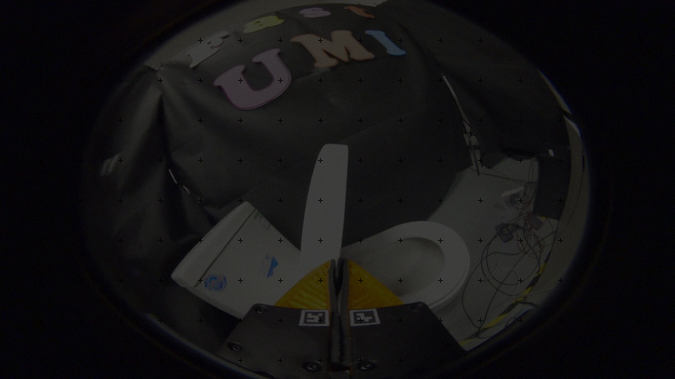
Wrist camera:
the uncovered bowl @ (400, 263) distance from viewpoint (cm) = 44
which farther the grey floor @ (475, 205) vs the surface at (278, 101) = grey floor @ (475, 205)
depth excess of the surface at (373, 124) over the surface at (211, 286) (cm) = 46
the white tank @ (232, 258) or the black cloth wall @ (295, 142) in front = white tank
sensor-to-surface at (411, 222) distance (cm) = 43
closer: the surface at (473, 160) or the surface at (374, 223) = surface at (374, 223)
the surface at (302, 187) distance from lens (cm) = 67
